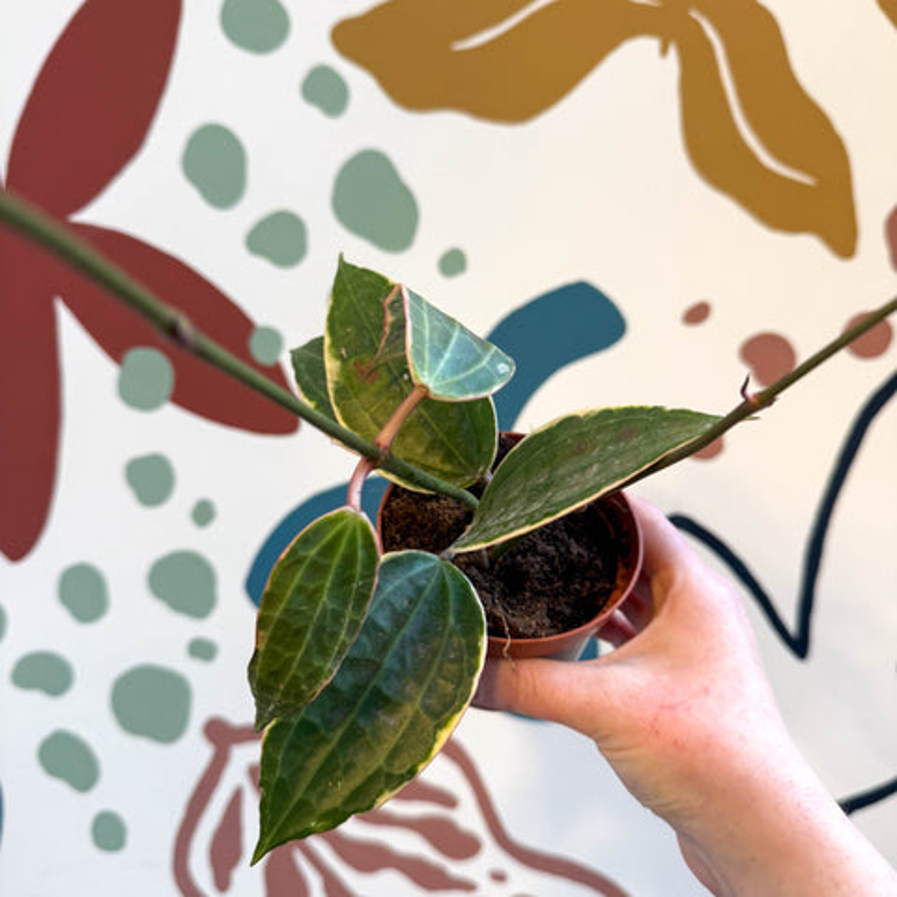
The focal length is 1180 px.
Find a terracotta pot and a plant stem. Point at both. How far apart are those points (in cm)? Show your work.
Terracotta pot: at (610, 602), depth ≈ 37.4 cm
Plant stem: at (384, 443), depth ≈ 31.0 cm
Gap in the image plane ≈ 8.4 cm
Depth gap = 37.4 − 31.0 = 6.4 cm
Straight-line distance = √(gap in the image plane² + depth gap²) = √(8.4² + 6.4²) = 10.6 cm
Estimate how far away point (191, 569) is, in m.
0.536
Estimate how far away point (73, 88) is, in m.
0.497
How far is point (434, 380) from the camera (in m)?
0.312
